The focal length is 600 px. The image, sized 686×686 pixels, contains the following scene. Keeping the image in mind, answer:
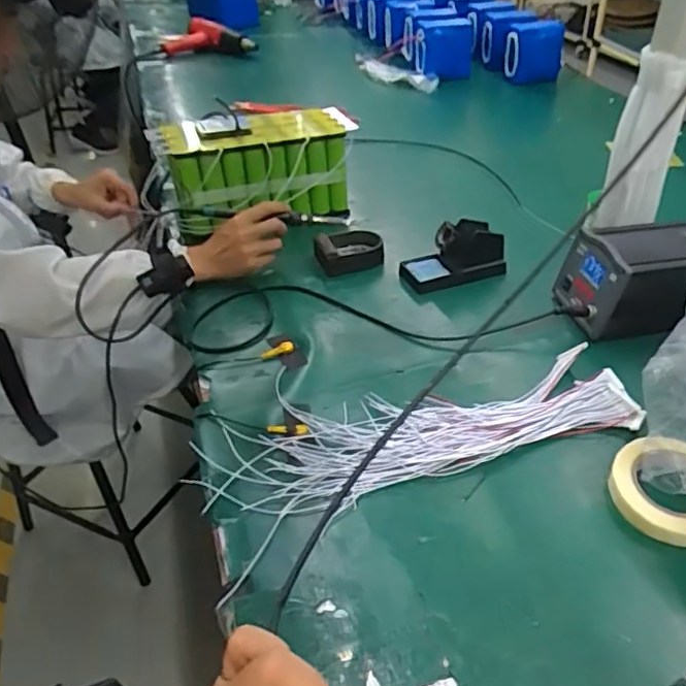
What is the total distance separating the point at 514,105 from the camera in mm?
1668

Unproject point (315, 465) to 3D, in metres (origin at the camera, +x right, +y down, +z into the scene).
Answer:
(-0.025, 0.123, 0.598)

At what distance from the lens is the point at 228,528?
558 mm

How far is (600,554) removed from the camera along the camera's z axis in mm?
538

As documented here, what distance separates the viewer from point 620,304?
710 millimetres

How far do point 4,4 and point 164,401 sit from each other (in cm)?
87.6

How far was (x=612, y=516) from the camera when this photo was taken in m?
0.566

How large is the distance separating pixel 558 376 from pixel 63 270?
0.636 metres

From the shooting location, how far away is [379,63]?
67.81 inches

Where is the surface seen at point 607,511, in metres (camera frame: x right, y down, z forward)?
(0.268, 0.171, 0.570)

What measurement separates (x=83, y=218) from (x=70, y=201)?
5.4cm

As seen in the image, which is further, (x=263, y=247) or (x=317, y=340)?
(x=263, y=247)

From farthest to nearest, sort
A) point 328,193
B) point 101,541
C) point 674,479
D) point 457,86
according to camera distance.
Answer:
point 457,86 → point 101,541 → point 328,193 → point 674,479

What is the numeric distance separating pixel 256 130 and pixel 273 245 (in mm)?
232

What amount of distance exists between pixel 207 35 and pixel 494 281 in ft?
4.423

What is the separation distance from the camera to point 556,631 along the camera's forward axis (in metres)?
0.469

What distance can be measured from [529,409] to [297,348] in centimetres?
29.5

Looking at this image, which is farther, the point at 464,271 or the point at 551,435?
the point at 464,271

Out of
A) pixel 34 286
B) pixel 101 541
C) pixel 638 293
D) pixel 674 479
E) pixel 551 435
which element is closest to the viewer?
pixel 674 479

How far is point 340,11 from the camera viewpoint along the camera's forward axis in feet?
6.859

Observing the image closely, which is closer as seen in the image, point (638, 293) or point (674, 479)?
point (674, 479)

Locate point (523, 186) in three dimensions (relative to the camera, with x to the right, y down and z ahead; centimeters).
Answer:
(54.4, -46.8, 176.2)

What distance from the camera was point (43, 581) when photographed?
1402 millimetres
